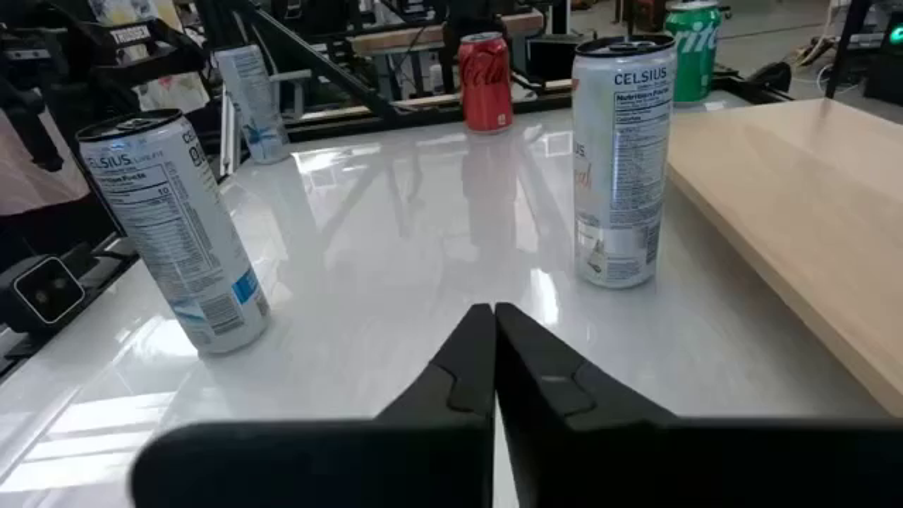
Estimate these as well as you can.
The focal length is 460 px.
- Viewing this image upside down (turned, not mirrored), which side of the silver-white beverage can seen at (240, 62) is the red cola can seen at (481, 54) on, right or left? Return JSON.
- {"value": "left"}
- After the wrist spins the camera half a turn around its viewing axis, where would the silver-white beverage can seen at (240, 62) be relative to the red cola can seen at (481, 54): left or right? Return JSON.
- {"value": "right"}
